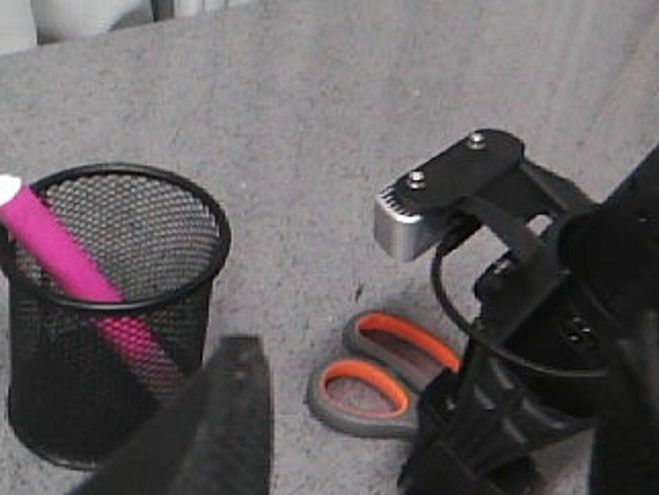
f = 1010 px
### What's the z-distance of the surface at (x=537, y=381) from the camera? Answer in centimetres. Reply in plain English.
The distance from the camera to the surface at (x=537, y=381) is 37.8 cm.

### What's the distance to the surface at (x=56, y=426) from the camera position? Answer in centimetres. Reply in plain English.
Seen from the camera, the surface at (x=56, y=426) lies at a depth of 43.7 cm.

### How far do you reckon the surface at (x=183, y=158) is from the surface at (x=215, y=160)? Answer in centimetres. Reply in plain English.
Measured in 3D, the distance from the surface at (x=183, y=158) to the surface at (x=215, y=160) is 1.9 cm.

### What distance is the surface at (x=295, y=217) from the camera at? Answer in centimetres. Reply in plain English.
The estimated depth of the surface at (x=295, y=217) from the camera is 60.0 cm.

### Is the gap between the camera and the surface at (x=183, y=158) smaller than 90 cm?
Yes.

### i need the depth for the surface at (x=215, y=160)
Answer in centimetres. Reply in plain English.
The range from the camera to the surface at (x=215, y=160) is 62.7 cm.

